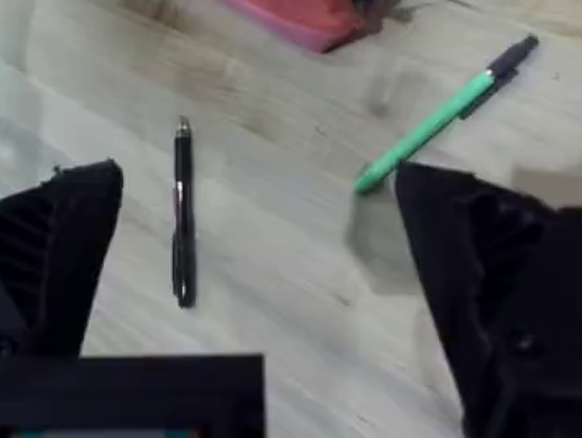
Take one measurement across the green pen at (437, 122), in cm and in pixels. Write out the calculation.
Physical size ≈ 14.6 cm
Endpoints: (354, 191), (538, 40)
Size in pixels = √((538 − 354)² + (191 − 40)²) = 238 px
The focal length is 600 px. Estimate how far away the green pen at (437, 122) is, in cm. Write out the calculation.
Depth = focal length × physical size ÷ size in pixels = 600 × 14.6 ÷ 238 = 36.8 cm
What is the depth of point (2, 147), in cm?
55.2
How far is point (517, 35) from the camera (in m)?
0.370
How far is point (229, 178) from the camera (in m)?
0.450
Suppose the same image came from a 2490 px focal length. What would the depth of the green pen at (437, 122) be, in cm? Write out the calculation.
Depth = focal length × physical size ÷ size in pixels = 2490 × 14.6 ÷ 238 = 152.7 cm
